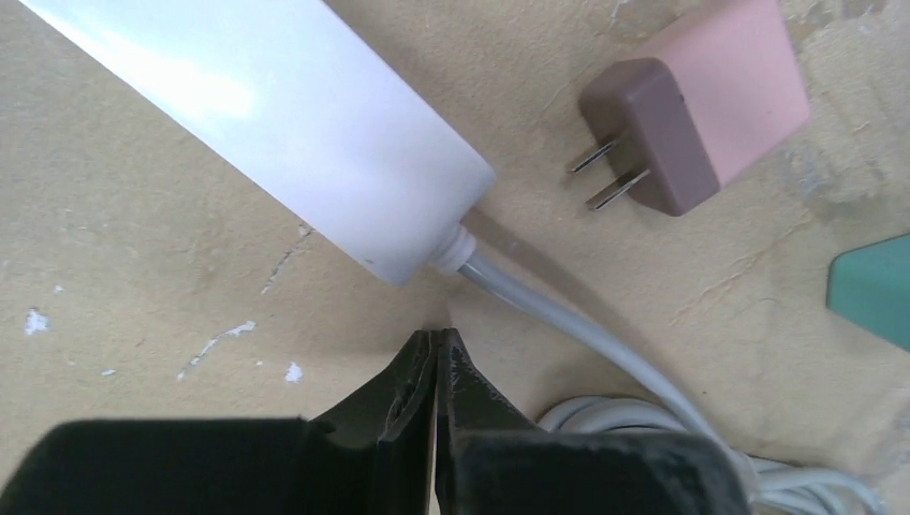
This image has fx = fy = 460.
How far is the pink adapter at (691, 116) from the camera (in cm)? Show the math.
Physical size: about 4.2 cm
Opposite edges: (643, 46), (734, 179)
Apparent size = sqrt((734 - 643)^2 + (179 - 46)^2) = 161 px
Distance = focal length * physical size / apparent size = 460 * 4.2 / 161 = 12.0 cm
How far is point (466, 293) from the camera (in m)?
0.149
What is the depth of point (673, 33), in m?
0.116
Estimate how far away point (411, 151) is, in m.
0.085
